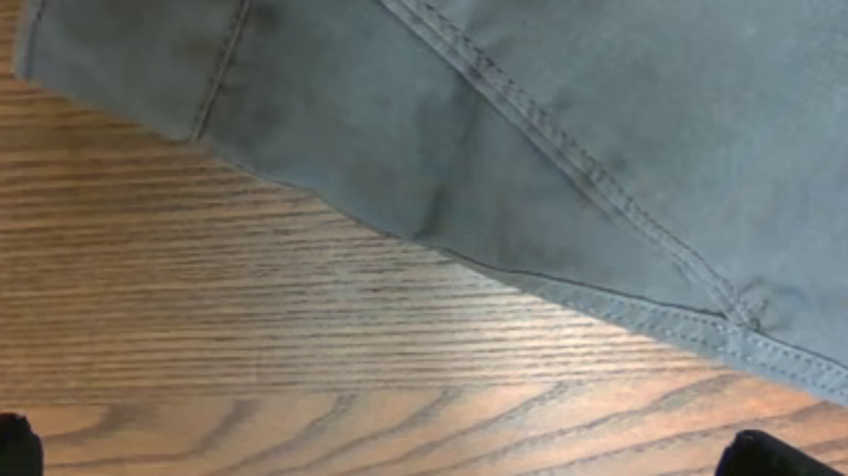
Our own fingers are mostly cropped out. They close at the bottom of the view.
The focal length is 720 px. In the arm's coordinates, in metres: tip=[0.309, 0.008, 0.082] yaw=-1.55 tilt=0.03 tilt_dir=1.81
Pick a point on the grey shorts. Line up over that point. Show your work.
Grey shorts: at (657, 49)
Going straight down, the gripper lands at: (391, 173)
Gap right in the image ≈ 0.060 m
Gap up in the image ≈ 0.033 m
Image right, in the arm's axes = (cos(yaw), sin(yaw)) = (cos(-1.55), sin(-1.55)) = (0.021, -1.000)
Image up, in the arm's axes = (-sin(yaw), cos(yaw)) = (1.000, 0.021)
Move = gap right × image right + gap up × image up = 0.060 × (0.021, -1.000) + 0.033 × (1.000, 0.021) = (0.034, -0.059) m
Goal = tip + move = (0.309, 0.008) + (0.034, -0.059) = (0.343, -0.051) m
Distance to move = √(0.034² + (-0.059)²) = 0.068 m
Lined up before the move (within 0.02 m)? 0.068 ≥ 0.02, so no
